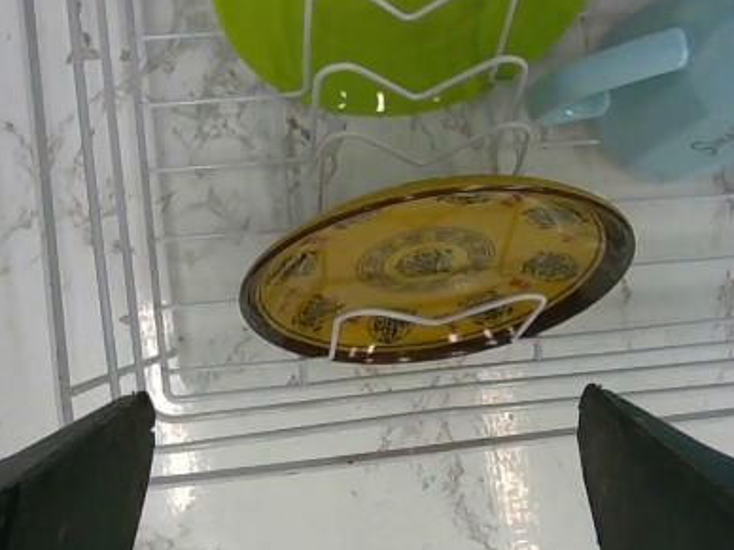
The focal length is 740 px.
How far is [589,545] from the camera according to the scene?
1.217ft

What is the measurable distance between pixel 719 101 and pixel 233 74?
0.213 meters

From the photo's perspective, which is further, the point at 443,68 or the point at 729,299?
the point at 729,299

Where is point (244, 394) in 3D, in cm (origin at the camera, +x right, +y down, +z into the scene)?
(-5.9, 5.8, 35.7)

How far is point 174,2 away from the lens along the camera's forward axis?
357 mm

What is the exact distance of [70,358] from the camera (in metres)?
0.350

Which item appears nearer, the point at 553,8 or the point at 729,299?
the point at 553,8

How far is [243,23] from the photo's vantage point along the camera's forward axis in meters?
0.297

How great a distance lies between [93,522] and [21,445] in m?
0.264

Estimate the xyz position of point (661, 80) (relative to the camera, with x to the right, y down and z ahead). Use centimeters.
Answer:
(11.0, -7.3, 28.0)

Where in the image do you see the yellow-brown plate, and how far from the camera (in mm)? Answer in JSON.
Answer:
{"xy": [437, 265], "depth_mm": 298}

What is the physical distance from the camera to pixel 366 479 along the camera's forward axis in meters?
0.361

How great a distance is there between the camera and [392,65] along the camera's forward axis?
32.1 cm

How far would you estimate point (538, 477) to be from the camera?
1.211 feet

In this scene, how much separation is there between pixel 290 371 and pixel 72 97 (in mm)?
164

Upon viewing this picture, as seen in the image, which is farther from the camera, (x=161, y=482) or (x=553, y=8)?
(x=161, y=482)

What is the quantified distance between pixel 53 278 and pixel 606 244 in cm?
24.8

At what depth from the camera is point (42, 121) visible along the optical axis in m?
0.350
